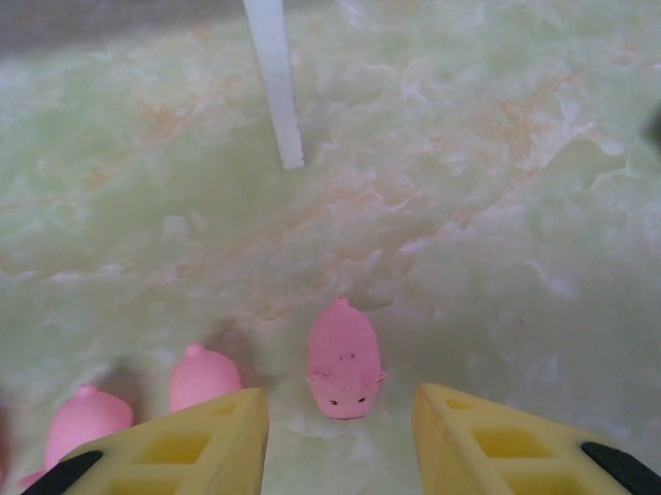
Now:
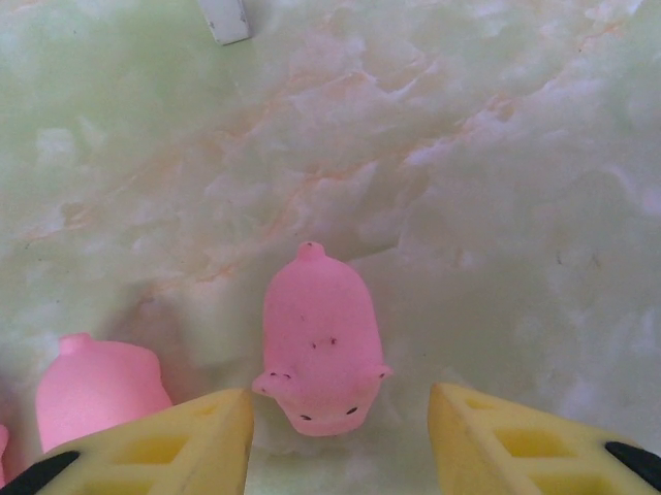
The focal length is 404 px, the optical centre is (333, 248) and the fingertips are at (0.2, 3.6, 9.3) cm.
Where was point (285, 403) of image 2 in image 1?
[321, 392]
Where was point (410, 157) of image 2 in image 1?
[403, 248]
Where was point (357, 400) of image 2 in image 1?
[366, 393]
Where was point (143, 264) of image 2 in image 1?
[227, 306]
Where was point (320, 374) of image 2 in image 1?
[344, 375]
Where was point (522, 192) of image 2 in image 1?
[474, 274]
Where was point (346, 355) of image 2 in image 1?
[360, 365]
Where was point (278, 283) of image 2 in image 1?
[320, 319]
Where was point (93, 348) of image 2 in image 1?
[204, 353]
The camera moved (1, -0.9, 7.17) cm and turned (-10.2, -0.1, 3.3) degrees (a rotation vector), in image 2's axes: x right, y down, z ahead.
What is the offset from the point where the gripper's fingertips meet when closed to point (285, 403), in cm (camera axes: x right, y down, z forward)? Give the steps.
Match in image 1: (321, 392)
Lens distortion: small
Without the rotation = (321, 392) rotated by (10.2, 0.1, -3.3) degrees = (328, 315)
Disparity in y = 315 - 403 = -88 px
Pixels from centre = 315 - 248 = 67 px
Depth = (focal length * move down - pixels from centre * move ahead) / disparity = (404 * (-0.9) - 67 * 7.17) / (-88) = (-363.6 - 480.39) / (-88) = -843.99 / (-88) = 9.6 cm
Right of the camera = (x - centre x) * depth / focal length = (285 - 333) * 9.6 / 404 = -1.1 cm
Down from the camera = (y - centre y) * depth / focal length = (403 - 248) * 9.6 / 404 = 3.7 cm
From the fingertips = (right, down, depth) - fingertips = (-1.1, 3.7, 9.6) - (0.2, 3.6, 9.3) = (-1.3, 0.1, 0.3) cm
Would closing now pinch that exact spot? yes
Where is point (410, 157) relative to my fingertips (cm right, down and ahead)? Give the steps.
Match in image 1: (403, 248)
Lens distortion: small
Without the rotation = (403, 248) rotated by (10.2, 0.1, -3.3) degrees = (403, 171)
Disparity in y = 171 - 157 = 14 px
Pixels from centre = 171 - 248 = -77 px
Depth = (focal length * move down - pixels from centre * move ahead) / disparity = (404 * (-0.9) - (-77) * 7.17) / 14 = (-363.6 - (-552.09)) / 14 = 188.49 / 14 = 13.5 cm
Right of the camera = (x - centre x) * depth / focal length = (410 - 333) * 13.5 / 404 = 2.6 cm
Down from the camera = (y - centre y) * depth / focal length = (157 - 248) * 13.5 / 404 = -3.0 cm
From the fingertips = (right, down, depth) - fingertips = (2.6, -3.0, 13.5) - (0.2, 3.6, 9.3) = (2.4, -6.6, 4.2) cm
Would closing now pinch that exact spot? no
